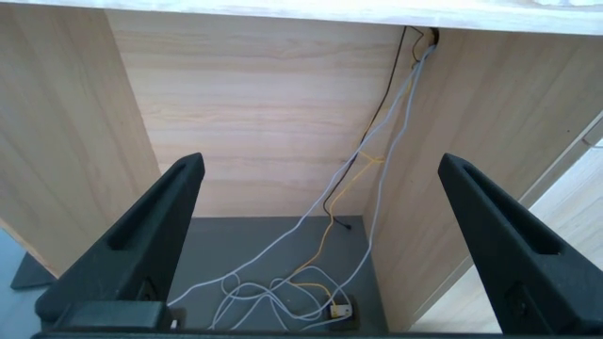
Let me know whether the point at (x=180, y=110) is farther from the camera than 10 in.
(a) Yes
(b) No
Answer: (a)
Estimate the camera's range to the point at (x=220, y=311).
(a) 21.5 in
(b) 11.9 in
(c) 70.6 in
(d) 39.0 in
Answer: (d)
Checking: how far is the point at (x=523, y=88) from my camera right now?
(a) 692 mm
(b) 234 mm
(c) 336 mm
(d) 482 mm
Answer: (d)
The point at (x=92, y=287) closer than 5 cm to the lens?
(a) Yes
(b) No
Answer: (b)
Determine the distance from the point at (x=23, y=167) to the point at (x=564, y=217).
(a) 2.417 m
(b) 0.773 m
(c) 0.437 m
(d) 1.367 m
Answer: (b)
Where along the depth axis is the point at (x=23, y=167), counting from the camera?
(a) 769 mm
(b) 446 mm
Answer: (b)
